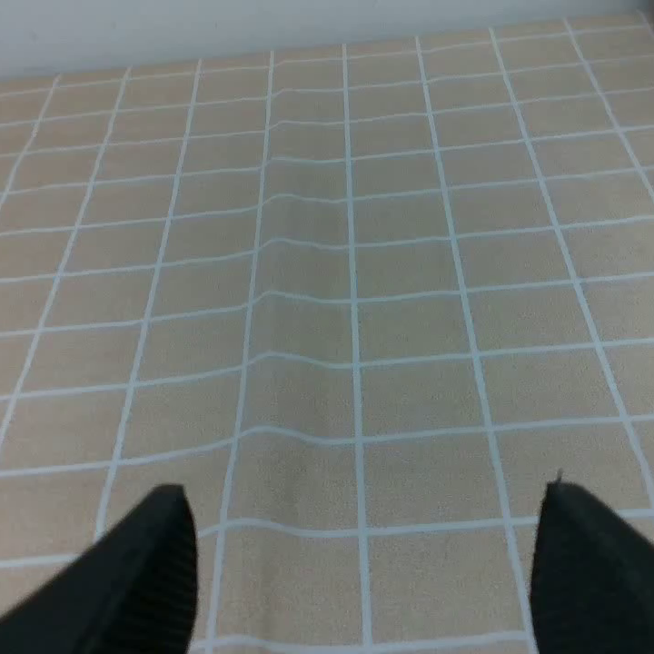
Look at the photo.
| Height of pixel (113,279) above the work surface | 0.00 m. |
